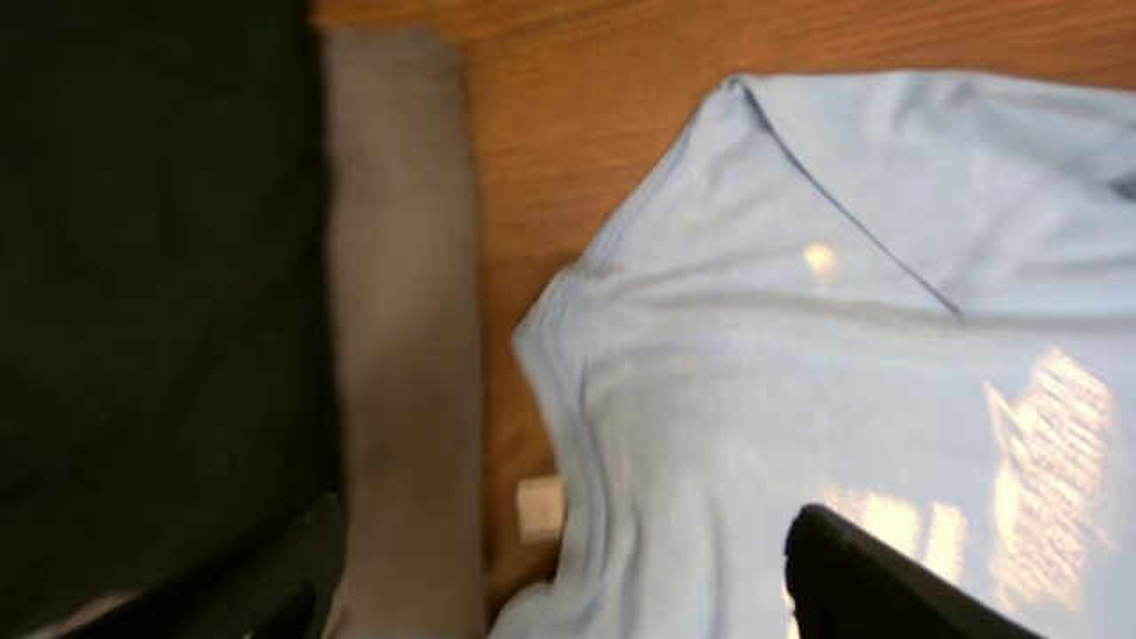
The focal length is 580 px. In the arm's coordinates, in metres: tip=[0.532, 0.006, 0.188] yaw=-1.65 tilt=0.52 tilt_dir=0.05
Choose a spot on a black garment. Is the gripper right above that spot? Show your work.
Black garment: at (167, 407)
Where the gripper would land: (595, 408)
Gap right in the picture ~ -0.152 m
Gap up in the picture ~ 0.007 m
Picture right, in the arm's axes = (cos(yaw), sin(yaw)) = (cos(-1.65), sin(-1.65)) = (-0.079, -0.997)
Picture up, in the arm's axes = (-sin(yaw), cos(yaw)) = (0.997, -0.079)
Move = gap right * picture right + gap up * picture up = -0.152 * (-0.079, -0.997) + 0.007 * (0.997, -0.079) = (0.019, 0.151) m
Target = tip + move = (0.532, 0.006) + (0.019, 0.151) = (0.551, 0.157) m
Distance to move = sqrt(0.019**2 + 0.151**2) = 0.152 m
Lined up (within 0.02 m)? 0.152 >= 0.02, so no
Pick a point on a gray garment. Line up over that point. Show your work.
Gray garment: at (403, 197)
Where the gripper would land: (595, 408)
Gap right in the picture ~ -0.083 m
Gap up in the picture ~ 0.095 m
Picture right, in the arm's axes = (cos(yaw), sin(yaw)) = (cos(-1.65), sin(-1.65)) = (-0.079, -0.997)
Picture up, in the arm's axes = (-sin(yaw), cos(yaw)) = (0.997, -0.079)
Move = gap right * picture right + gap up * picture up = -0.083 * (-0.079, -0.997) + 0.095 * (0.997, -0.079) = (0.101, 0.075) m
Target = tip + move = (0.532, 0.006) + (0.101, 0.075) = (0.633, 0.081) m
Distance to move = sqrt(0.101**2 + 0.075**2) = 0.126 m
Lined up to begin with (within 0.02 m)? 0.126 >= 0.02, so no
